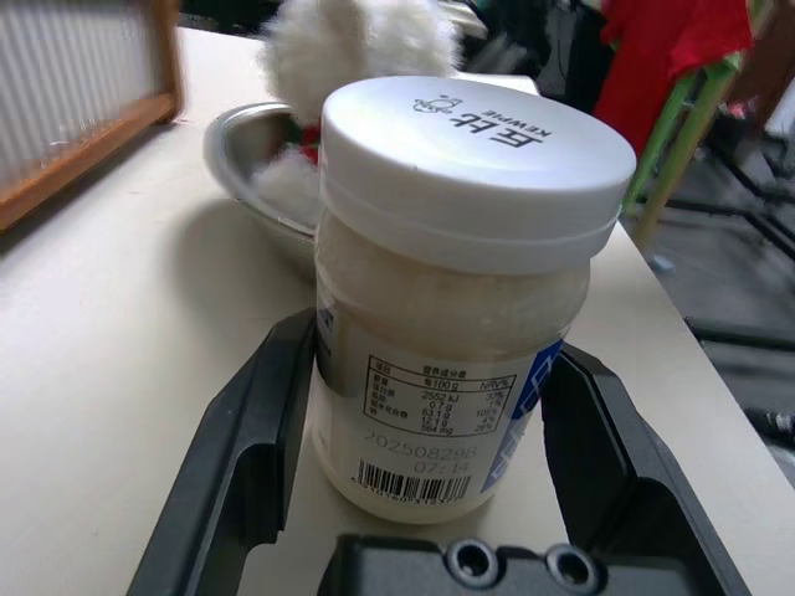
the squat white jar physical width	46 mm.
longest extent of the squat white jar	96 mm.
